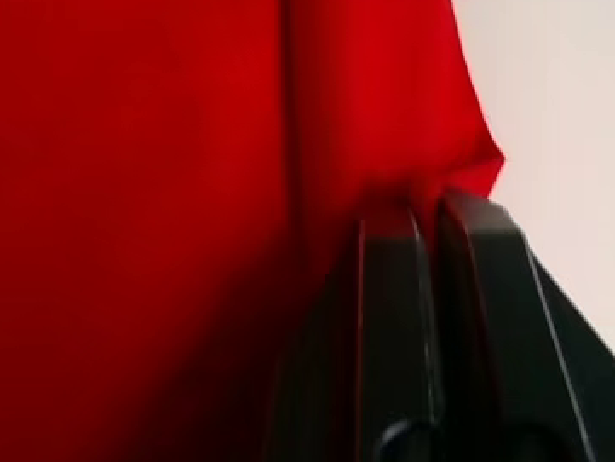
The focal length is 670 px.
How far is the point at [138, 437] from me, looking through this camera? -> 7.5 cm
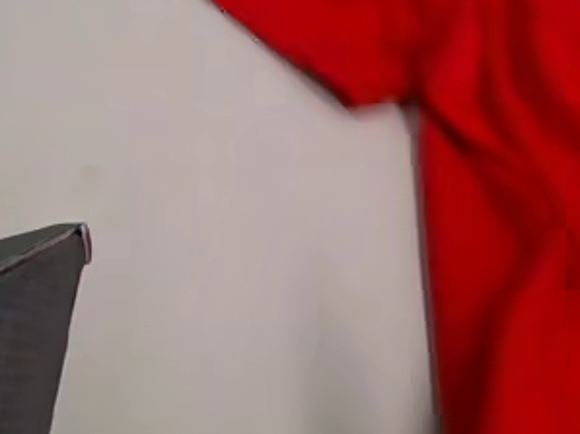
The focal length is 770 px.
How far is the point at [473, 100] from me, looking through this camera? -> 29.1 cm
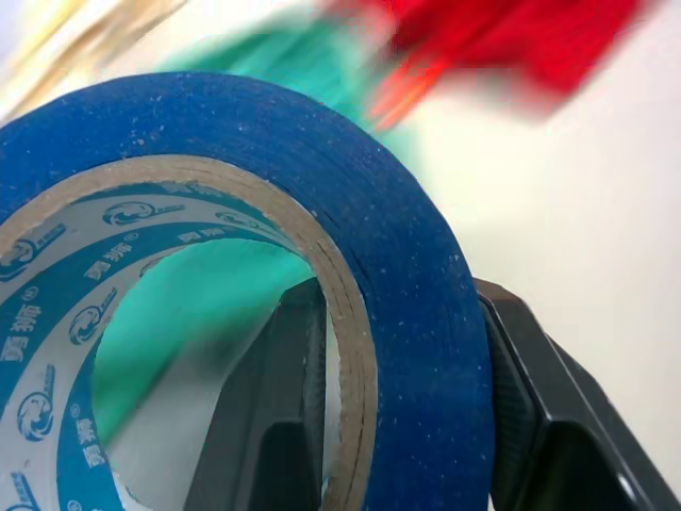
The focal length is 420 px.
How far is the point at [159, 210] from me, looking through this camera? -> 8.7 cm
